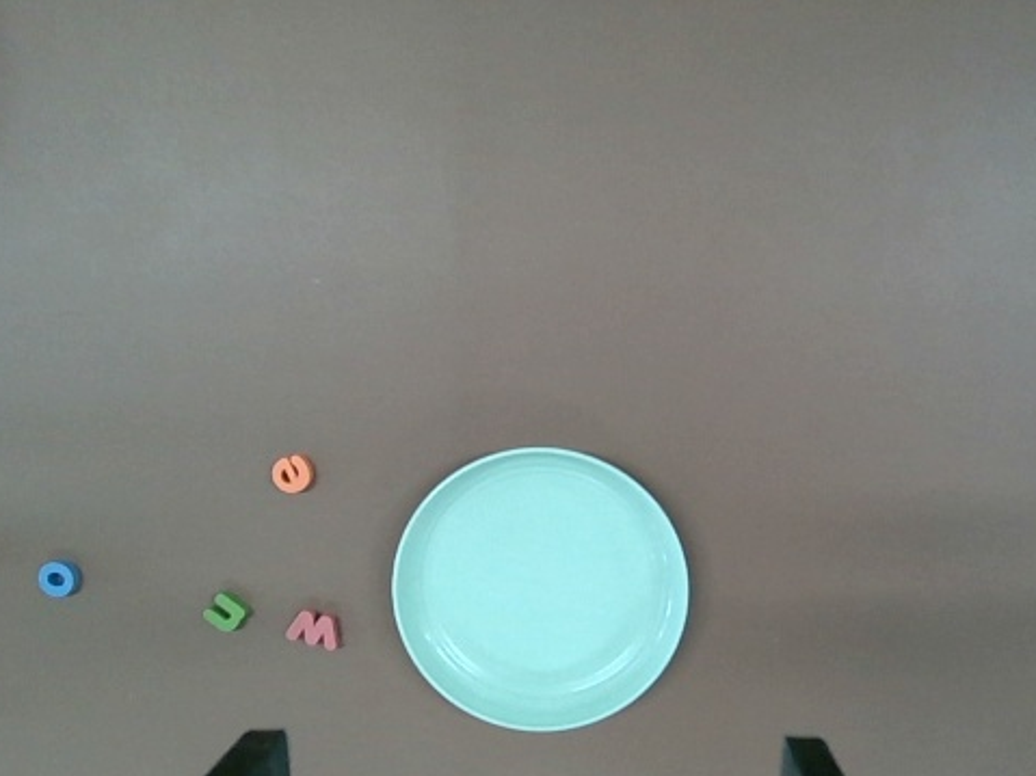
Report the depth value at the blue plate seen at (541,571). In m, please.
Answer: 0.581 m
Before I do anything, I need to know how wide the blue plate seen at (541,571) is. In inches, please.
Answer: 7.8 in
